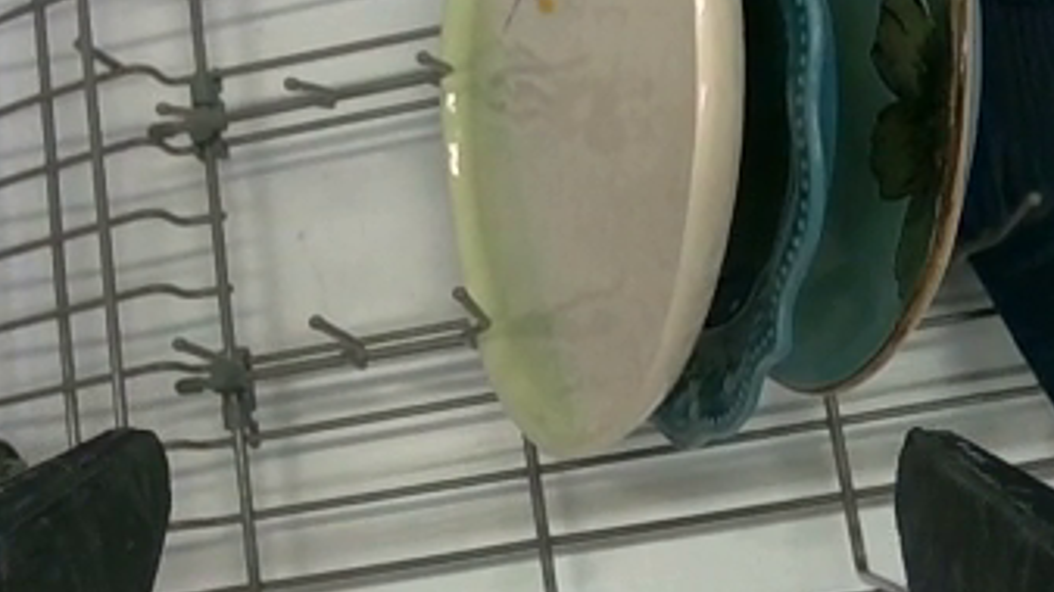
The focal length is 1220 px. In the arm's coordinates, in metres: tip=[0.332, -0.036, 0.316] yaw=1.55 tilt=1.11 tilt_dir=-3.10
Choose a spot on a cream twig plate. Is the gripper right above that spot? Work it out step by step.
Cream twig plate: pixel (597, 88)
Spot straight below the gripper: (667, 546)
Gap right in the picture ≈ -0.007 m
Gap up in the picture ≈ 0.116 m
Picture right, in the arm's axes = (cos(yaw), sin(yaw)) = (cos(1.55), sin(1.55)) = (0.021, 1.000)
Picture up, in the arm's axes = (-sin(yaw), cos(yaw)) = (-1.000, 0.021)
Move = gap right × picture right + gap up × picture up = -0.007 × (0.021, 1.000) + 0.116 × (-1.000, 0.021) = (-0.116, -0.005) m
Target = tip + move = (0.332, -0.036) + (-0.116, -0.005) = (0.216, -0.041) m
Distance to move = √((-0.116)² + (-0.005)²) = 0.116 m
Lined up (within 0.02 m)? 0.116 ≥ 0.02, so no
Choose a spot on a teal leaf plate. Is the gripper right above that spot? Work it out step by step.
Teal leaf plate: pixel (884, 26)
Spot straight below the gripper: (667, 546)
Gap right in the picture ≈ 0.069 m
Gap up in the picture ≈ 0.130 m
Picture right, in the arm's axes = (cos(yaw), sin(yaw)) = (cos(1.55), sin(1.55)) = (0.021, 1.000)
Picture up, in the arm's axes = (-sin(yaw), cos(yaw)) = (-1.000, 0.021)
Move = gap right × picture right + gap up × picture up = 0.069 × (0.021, 1.000) + 0.130 × (-1.000, 0.021) = (-0.129, 0.072) m
Target = tip + move = (0.332, -0.036) + (-0.129, 0.072) = (0.203, 0.036) m
Distance to move = √((-0.129)² + 0.072²) = 0.148 m
Lined up (within 0.02 m)? 0.148 ≥ 0.02, so no
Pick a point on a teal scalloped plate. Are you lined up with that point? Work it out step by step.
Teal scalloped plate: pixel (765, 250)
Spot straight below the gripper: (667, 546)
Gap right in the picture ≈ 0.035 m
Gap up in the picture ≈ 0.063 m
Picture right, in the arm's axes = (cos(yaw), sin(yaw)) = (cos(1.55), sin(1.55)) = (0.021, 1.000)
Picture up, in the arm's axes = (-sin(yaw), cos(yaw)) = (-1.000, 0.021)
Move = gap right × picture right + gap up × picture up = 0.035 × (0.021, 1.000) + 0.063 × (-1.000, 0.021) = (-0.062, 0.036) m
Target = tip + move = (0.332, -0.036) + (-0.062, 0.036) = (0.270, 0.000) m
Distance to move = √((-0.062)² + 0.036²) = 0.072 m
Lined up (within 0.02 m)? 0.072 ≥ 0.02, so no
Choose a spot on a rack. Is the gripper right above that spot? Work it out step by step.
Rack: pixel (35, 26)
Spot straight below the gripper: (667, 546)
Gap right in the picture ≈ -0.253 m
Gap up in the picture ≈ 0.211 m
Picture right, in the arm's axes = (cos(yaw), sin(yaw)) = (cos(1.55), sin(1.55)) = (0.021, 1.000)
Picture up, in the arm's axes = (-sin(yaw), cos(yaw)) = (-1.000, 0.021)
Move = gap right × picture right + gap up × picture up = -0.253 × (0.021, 1.000) + 0.211 × (-1.000, 0.021) = (-0.216, -0.249) m
Target = tip + move = (0.332, -0.036) + (-0.216, -0.249) = (0.116, -0.285) m
Distance to move = √((-0.216)² + (-0.249)²) = 0.330 m
Lined up (within 0.02 m)? 0.330 ≥ 0.02, so no
